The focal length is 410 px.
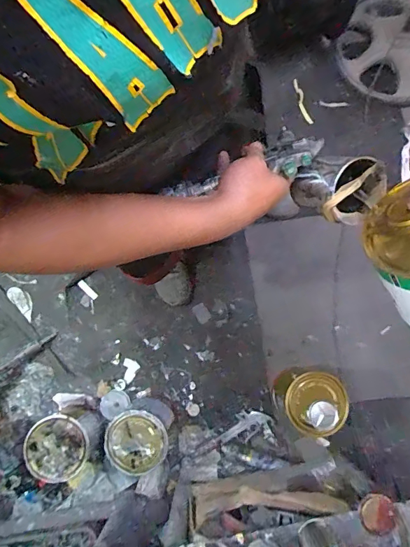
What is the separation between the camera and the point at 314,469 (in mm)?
1096

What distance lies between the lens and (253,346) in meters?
1.281

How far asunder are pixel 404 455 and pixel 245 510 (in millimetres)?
580

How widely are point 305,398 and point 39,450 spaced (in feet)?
2.284

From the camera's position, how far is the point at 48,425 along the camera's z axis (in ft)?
3.478

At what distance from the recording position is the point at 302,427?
1036 mm

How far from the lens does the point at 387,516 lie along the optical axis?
2.237 ft

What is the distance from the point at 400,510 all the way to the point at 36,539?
0.882 m

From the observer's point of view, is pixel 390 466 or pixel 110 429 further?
pixel 390 466

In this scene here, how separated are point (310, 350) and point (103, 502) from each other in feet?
2.476

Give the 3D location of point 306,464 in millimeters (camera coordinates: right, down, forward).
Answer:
(279, 528, 1120)

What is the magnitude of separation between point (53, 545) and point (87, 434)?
0.896 ft

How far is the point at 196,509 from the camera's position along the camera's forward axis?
98.7 cm

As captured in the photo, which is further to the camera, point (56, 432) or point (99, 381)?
point (99, 381)

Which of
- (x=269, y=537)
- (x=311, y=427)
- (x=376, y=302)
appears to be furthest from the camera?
(x=376, y=302)

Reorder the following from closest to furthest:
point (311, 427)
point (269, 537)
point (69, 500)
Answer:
point (269, 537) → point (311, 427) → point (69, 500)

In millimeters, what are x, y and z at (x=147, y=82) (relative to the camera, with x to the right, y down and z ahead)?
(-36, -121, 257)

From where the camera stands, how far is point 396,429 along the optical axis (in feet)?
4.055

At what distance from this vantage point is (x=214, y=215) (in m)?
0.441

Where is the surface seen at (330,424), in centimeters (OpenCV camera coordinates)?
(32.3, 38.8, 104.4)

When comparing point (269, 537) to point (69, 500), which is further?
point (69, 500)

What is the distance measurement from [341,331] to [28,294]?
1.006m

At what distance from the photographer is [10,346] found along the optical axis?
4.061ft
